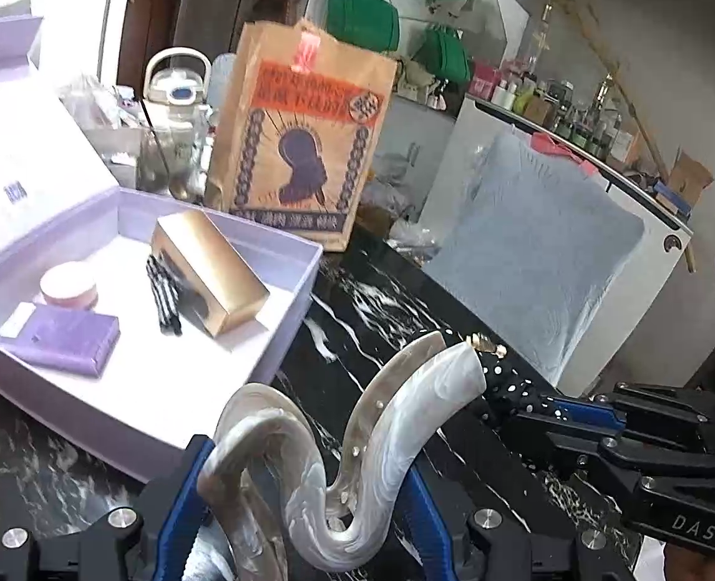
Q: which one is more distant point 204,119 or point 310,453
A: Point 204,119
Q: Pick the nearer of point 360,170 and point 376,160.
A: Point 360,170
Q: Please compute the straight-line distance between point 376,160 and point 188,75. Use cm.
A: 181.6cm
Q: Between point 103,68 and point 188,75, which is nearer the lens?
A: Point 188,75
Q: Depth estimate for point 94,220, please. Use cm.
A: 29.8cm
